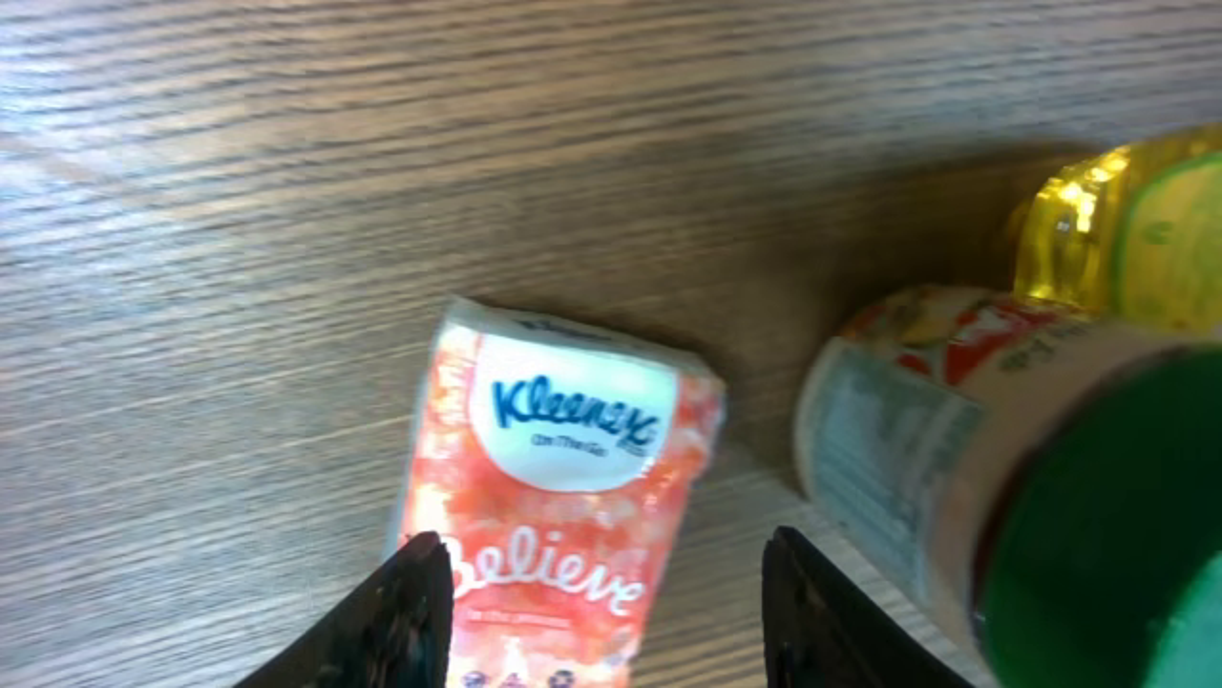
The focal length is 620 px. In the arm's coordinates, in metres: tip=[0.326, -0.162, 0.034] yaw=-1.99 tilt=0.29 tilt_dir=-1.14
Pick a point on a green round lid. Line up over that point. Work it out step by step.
Green round lid: pixel (1100, 583)
Going straight down, the gripper lands at: (580, 482)
Error right in the picture ~ 0.056 m
Error up in the picture ~ 0.011 m, after correcting for the viewing angle (in raw pixels, the point is below the landing spot)
Picture right, in the arm's axes = (cos(yaw), sin(yaw)) = (cos(-1.99), sin(-1.99)) = (-0.407, -0.913)
Picture up, in the arm's axes = (-sin(yaw), cos(yaw)) = (0.913, -0.407)
Move = error right * picture right + error up * picture up = 0.056 * (-0.407, -0.913) + 0.011 * (0.913, -0.407) = (-0.013, -0.056) m
Goal = tip + move = (0.326, -0.162) + (-0.013, -0.056) = (0.313, -0.218) m
Length of the move = sqrt((-0.013)**2 + (-0.056)**2) = 0.057 m
Already lined up (within 0.02 m)? 0.057 >= 0.02, so no
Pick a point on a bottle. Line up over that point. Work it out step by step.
Bottle: pixel (1007, 438)
Going straight down, the gripper lands at: (580, 482)
Error right in the picture ~ 0.059 m
Error up in the picture ~ 0.021 m
Picture right, in the arm's axes = (cos(yaw), sin(yaw)) = (cos(-1.99), sin(-1.99)) = (-0.407, -0.913)
Picture up, in the arm's axes = (-sin(yaw), cos(yaw)) = (0.913, -0.407)
Move = error right * picture right + error up * picture up = 0.059 * (-0.407, -0.913) + 0.021 * (0.913, -0.407) = (-0.005, -0.062) m
Goal = tip + move = (0.326, -0.162) + (-0.005, -0.062) = (0.321, -0.224) m
Length of the move = sqrt((-0.005)**2 + (-0.062)**2) = 0.062 m
Already lined up (within 0.02 m)? 0.062 >= 0.02, so no
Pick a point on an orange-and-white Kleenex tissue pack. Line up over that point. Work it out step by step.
Orange-and-white Kleenex tissue pack: pixel (569, 411)
Going straight down, the gripper lands at: (580, 482)
Error right in the picture ~ -0.001 m
Error up in the picture ~ 0.015 m
Picture right, in the arm's axes = (cos(yaw), sin(yaw)) = (cos(-1.99), sin(-1.99)) = (-0.407, -0.913)
Picture up, in the arm's axes = (-sin(yaw), cos(yaw)) = (0.913, -0.407)
Move = error right * picture right + error up * picture up = -0.001 * (-0.407, -0.913) + 0.015 * (0.913, -0.407) = (0.014, -0.005) m
Goal = tip + move = (0.326, -0.162) + (0.014, -0.005) = (0.340, -0.167) m
Length of the move = sqrt(0.014**2 + (-0.005)**2) = 0.015 m
Already lined up (within 0.02 m)? 0.015 < 0.02, so yes
